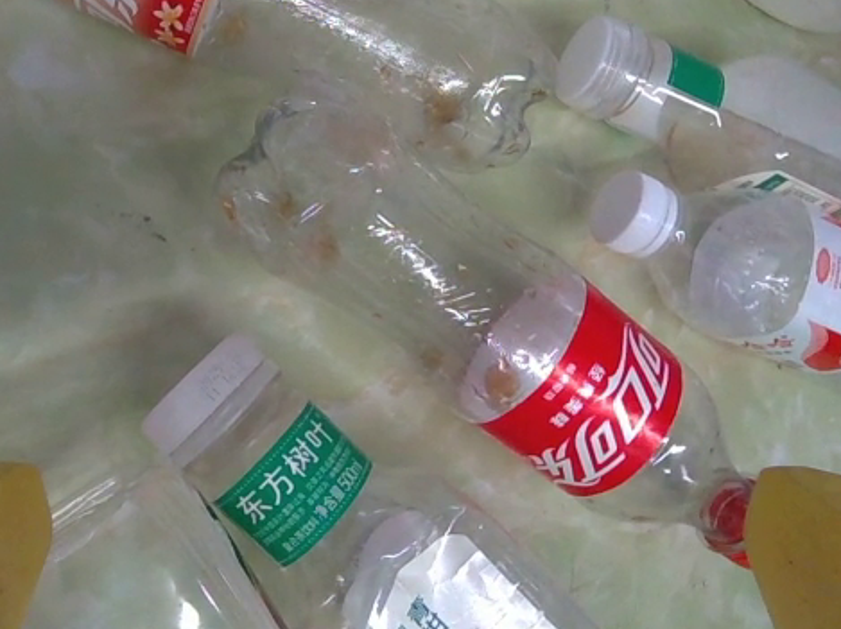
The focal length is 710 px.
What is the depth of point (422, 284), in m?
0.22
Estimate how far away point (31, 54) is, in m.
0.23
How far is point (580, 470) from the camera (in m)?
0.23
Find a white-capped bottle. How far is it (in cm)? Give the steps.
Location: (759, 273)
Endpoints: (758, 352), (819, 210)
Apparent size = √((819 − 758)² + (352 − 210)²) = 155 px
Real size ≈ 6.2 cm
Distance from the camera = focal length × real size / apparent size = 710 × 6.2 / 155 = 28.4 cm
